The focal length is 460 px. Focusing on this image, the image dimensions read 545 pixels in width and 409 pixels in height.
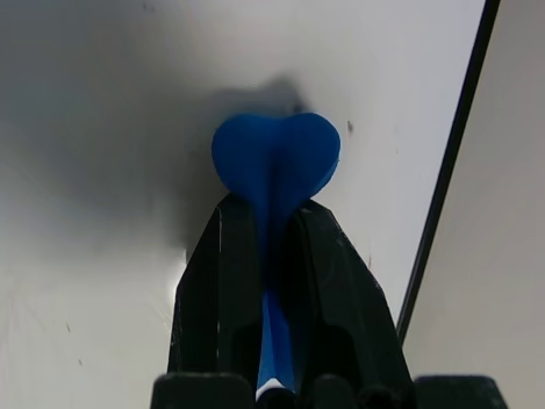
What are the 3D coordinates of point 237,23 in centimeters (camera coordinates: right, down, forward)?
(-0.9, -4.9, 12.0)

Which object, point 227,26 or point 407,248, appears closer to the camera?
point 227,26

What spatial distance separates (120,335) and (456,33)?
0.141 m

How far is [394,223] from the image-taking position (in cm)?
16.2

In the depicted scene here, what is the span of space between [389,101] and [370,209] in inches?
1.43

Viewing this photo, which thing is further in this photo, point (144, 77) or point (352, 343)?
point (144, 77)

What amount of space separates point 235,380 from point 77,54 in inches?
3.53

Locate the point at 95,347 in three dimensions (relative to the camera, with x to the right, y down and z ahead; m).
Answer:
(-0.056, 0.046, 0.143)

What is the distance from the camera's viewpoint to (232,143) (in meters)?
0.117

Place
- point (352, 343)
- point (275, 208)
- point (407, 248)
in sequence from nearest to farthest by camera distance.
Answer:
point (352, 343) < point (275, 208) < point (407, 248)

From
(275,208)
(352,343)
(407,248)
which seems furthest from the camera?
(407,248)

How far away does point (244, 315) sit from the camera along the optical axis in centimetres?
8.3

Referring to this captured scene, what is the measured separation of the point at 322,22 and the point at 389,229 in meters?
0.074

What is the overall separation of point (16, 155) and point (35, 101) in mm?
15

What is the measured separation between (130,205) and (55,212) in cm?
2.1

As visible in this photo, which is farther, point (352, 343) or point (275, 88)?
point (275, 88)

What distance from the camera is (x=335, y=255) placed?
98mm

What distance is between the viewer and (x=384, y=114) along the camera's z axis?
0.474ft

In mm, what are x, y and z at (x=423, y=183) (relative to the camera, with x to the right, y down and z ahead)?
(51, -7, 159)

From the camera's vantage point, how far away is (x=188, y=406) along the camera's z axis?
2.43 inches

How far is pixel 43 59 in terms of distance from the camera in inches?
4.28

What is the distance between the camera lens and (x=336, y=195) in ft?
0.494

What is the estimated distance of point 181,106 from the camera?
0.124m
